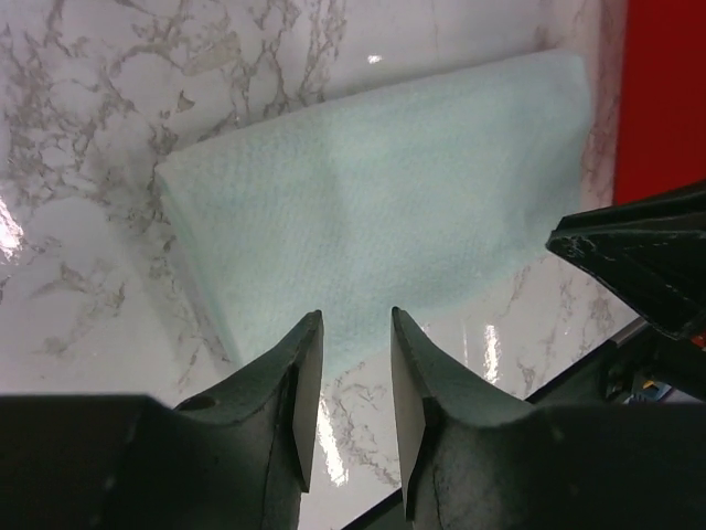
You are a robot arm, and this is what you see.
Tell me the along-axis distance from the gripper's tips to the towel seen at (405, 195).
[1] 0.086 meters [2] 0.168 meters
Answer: [1] 0.086 meters
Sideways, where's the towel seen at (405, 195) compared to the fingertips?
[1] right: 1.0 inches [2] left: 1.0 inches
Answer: [1] right: 1.0 inches
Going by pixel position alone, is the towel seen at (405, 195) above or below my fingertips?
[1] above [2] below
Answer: [1] above
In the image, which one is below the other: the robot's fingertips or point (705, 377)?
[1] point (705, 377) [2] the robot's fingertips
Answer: [1] point (705, 377)
